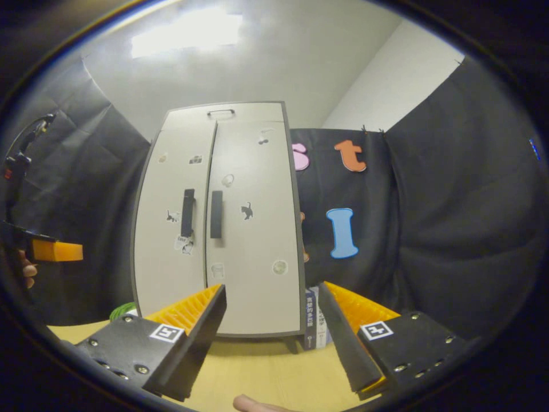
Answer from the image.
the pale shoe cabinet at x=221, y=229–the point at x=141, y=151 distance ... 88 cm.
the pale shoe cabinet at x=221, y=229 distance from lens ... 50 cm.
the point at x=159, y=154 depth estimate ... 56 cm.
lens-to-point at x=395, y=194 distance ... 105 cm.
nearest pick (the point at x=123, y=203, the point at x=365, y=84) ... The point at x=123, y=203.
3D distance between the point at x=365, y=84 and the point at x=159, y=154 ... 209 cm.
nearest to cam (the point at x=279, y=253|the point at x=141, y=151) ... The point at x=279, y=253.
lens-to-point at x=232, y=178 distance ... 56 cm.
